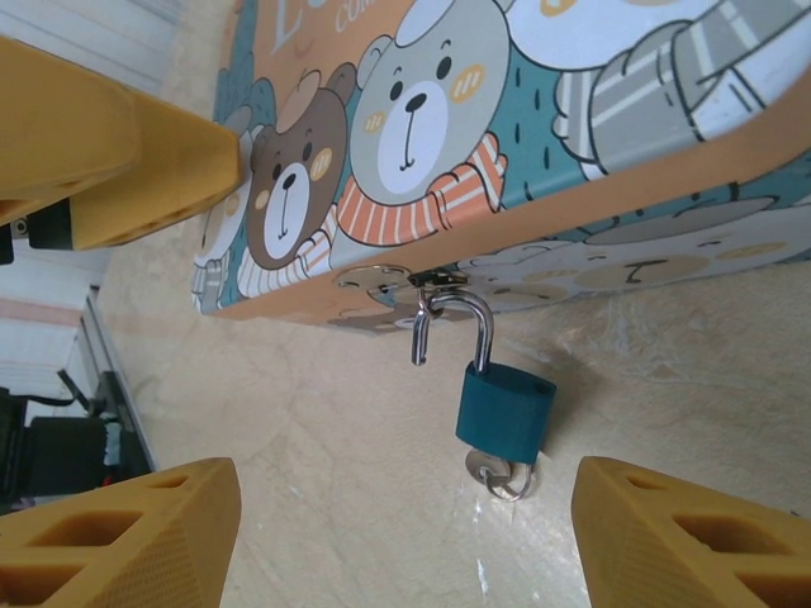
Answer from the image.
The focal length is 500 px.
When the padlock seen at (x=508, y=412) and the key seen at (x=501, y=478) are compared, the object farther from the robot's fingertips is the key.
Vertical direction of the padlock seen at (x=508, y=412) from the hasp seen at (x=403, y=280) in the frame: down
